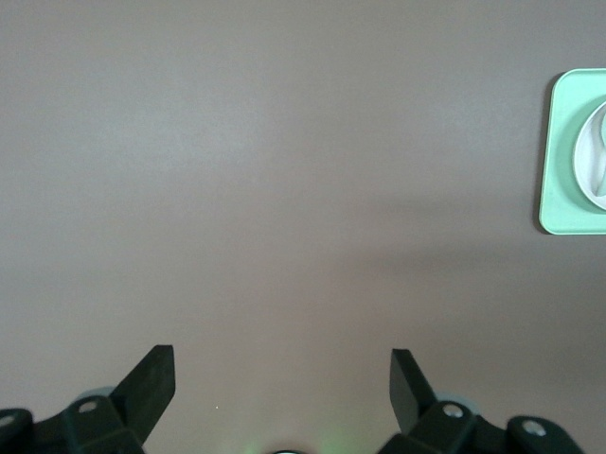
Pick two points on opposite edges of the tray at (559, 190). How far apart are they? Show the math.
Real size: about 26.6 cm
Opposite edges: (572, 70), (572, 234)
Apparent size = 234 - 70 = 164 px
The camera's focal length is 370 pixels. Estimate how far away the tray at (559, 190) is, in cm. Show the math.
Depth = focal length * real size / apparent size = 370 * 26.6 / 164 = 60.0 cm
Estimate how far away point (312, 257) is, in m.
0.64
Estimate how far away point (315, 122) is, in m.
0.60
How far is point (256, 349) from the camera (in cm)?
66.8
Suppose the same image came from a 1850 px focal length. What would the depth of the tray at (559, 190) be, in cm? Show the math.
Depth = focal length * real size / apparent size = 1850 * 26.6 / 164 = 300.1 cm
